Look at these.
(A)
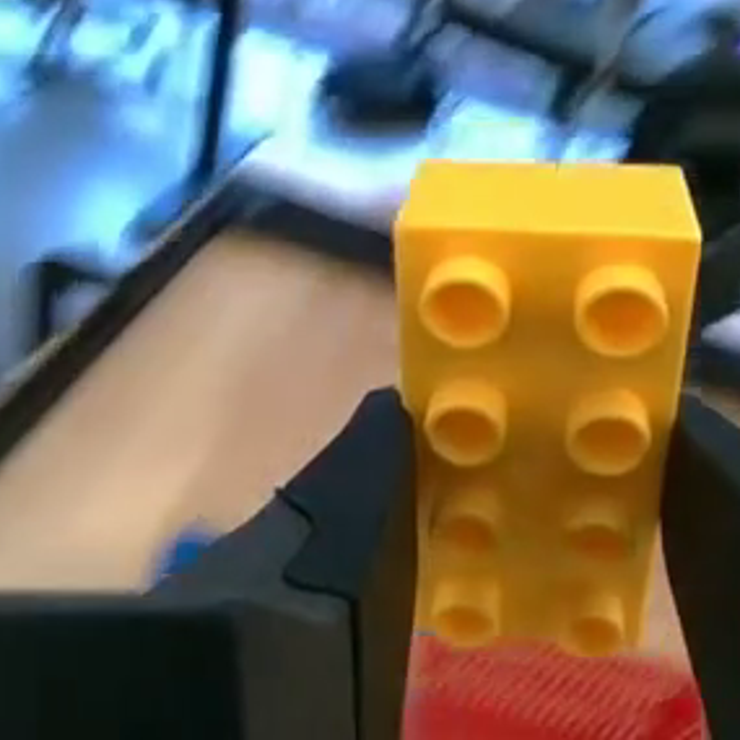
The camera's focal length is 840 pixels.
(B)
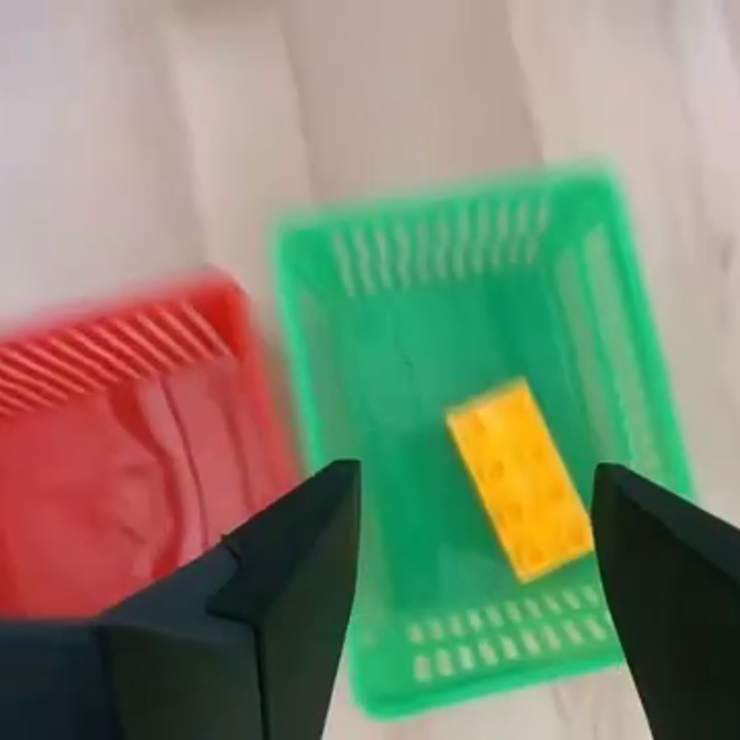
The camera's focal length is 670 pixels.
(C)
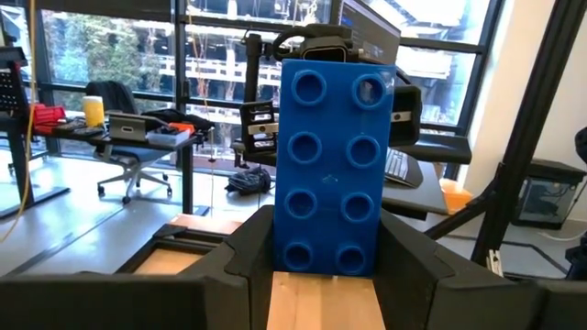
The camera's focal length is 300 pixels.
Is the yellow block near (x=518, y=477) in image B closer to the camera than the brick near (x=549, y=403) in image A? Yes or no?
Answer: No
